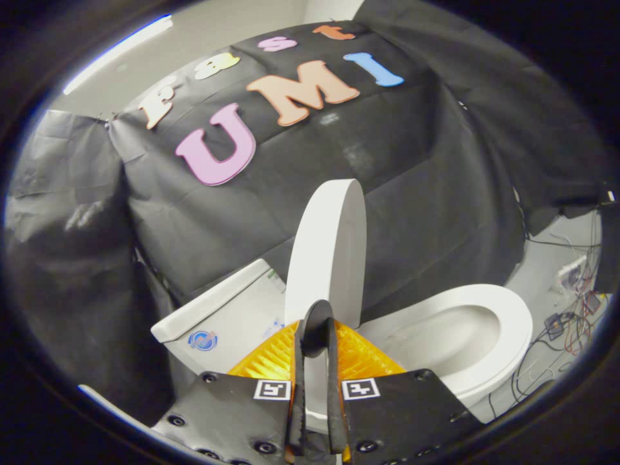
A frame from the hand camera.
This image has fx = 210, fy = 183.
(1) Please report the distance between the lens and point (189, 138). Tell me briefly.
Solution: That's 63.9 cm.
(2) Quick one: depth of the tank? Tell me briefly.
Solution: About 28.9 cm from the camera.
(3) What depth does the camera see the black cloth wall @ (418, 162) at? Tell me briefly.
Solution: About 61.6 cm.
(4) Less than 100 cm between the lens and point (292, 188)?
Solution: yes
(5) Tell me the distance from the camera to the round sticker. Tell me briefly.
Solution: I'd say 23.5 cm.
